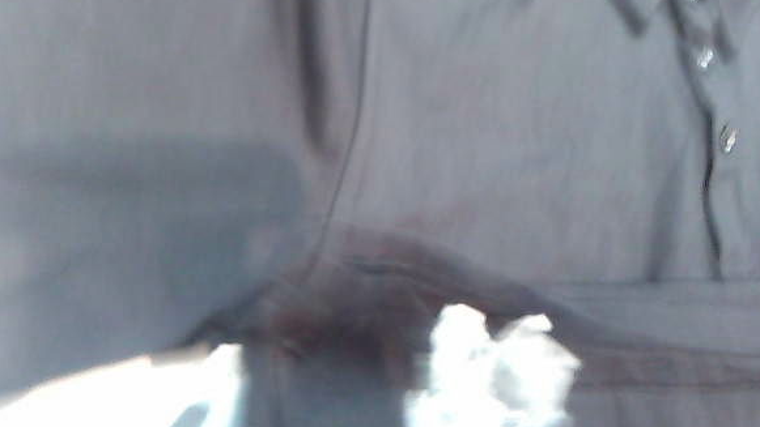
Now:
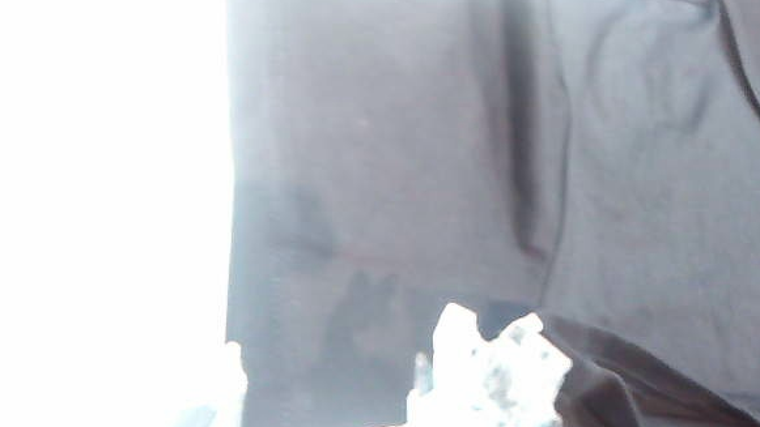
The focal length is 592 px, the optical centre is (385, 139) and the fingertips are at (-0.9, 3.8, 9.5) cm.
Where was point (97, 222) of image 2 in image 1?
out of view
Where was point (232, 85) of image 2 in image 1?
out of view
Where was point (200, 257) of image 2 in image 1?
out of view
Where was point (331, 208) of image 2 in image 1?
[42, 117]
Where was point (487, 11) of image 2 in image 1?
out of view
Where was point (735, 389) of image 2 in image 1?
[572, 280]
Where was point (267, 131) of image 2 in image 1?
out of view
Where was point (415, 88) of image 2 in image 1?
out of view
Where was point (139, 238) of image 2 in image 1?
out of view
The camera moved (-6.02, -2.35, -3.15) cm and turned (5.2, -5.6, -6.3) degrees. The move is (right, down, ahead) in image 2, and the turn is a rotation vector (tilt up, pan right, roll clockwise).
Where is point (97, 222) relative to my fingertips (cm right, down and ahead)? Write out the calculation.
Match in image 1: out of view, so can't triangulate
Depth ≈ 17.4 cm
Right of the camera = (x − centre x) × depth ÷ focal length = (97 − 385) × 17.4 ÷ 592 = -8.5 cm
Down from the camera = (y − centre y) × depth ÷ focal length = (222 − 139) × 17.4 ÷ 592 = 2.4 cm
From the fingertips = (right, down, depth) − fingertips = (-8.5, 2.4, 17.4) − (-0.9, 3.8, 9.5) = (-7.6, -1.4, 7.9) cm
Between the fingers? no
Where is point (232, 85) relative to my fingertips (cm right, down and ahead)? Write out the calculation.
Match in image 1: out of view, so can't triangulate
Depth ≈ 20.5 cm
Right of the camera = (x − centre x) × depth ÷ focal length = (232 − 385) × 20.5 ÷ 592 = -5.3 cm
Down from the camera = (y − centre y) × depth ÷ focal length = (85 − 139) × 20.5 ÷ 592 = -1.9 cm
From the fingertips = (right, down, depth) − fingertips = (-5.3, -1.9, 20.5) − (-0.9, 3.8, 9.5) = (-4.4, -5.7, 11.0) cm
Between the fingers? no
